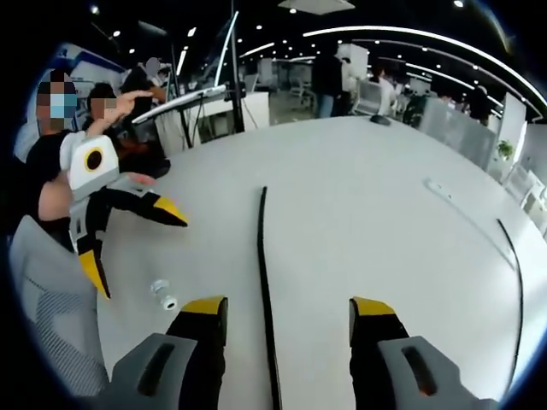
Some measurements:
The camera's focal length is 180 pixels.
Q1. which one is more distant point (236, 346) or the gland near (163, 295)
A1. the gland near (163, 295)

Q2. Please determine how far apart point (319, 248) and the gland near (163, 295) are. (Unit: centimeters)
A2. 17.3 centimeters

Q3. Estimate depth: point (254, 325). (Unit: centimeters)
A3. 12.9 centimeters

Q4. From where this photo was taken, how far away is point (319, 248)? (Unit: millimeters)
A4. 187 millimeters

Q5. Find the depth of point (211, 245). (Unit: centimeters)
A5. 19.4 centimeters

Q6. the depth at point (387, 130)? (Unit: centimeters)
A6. 54.9 centimeters

